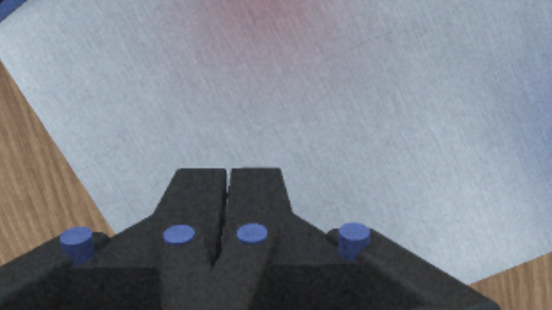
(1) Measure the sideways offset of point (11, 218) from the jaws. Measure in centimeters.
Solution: Something like 15.8 cm left.
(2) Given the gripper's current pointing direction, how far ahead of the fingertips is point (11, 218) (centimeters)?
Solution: Looks like 25.5 cm.
